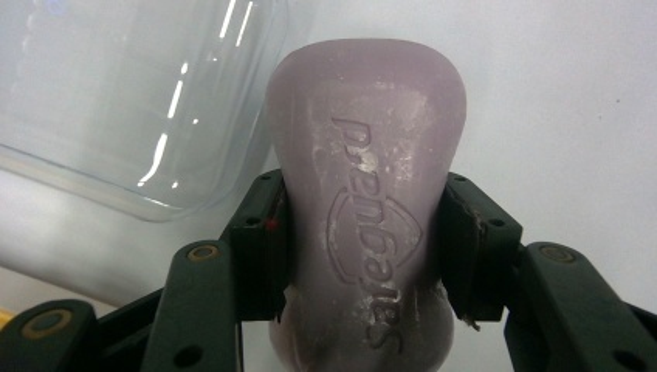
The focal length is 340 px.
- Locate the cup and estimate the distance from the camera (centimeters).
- No cup in view, so I can't say.
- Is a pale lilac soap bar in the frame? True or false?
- true
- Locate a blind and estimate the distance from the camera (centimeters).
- I'd need a view that shows the blind, and this one doesn't.
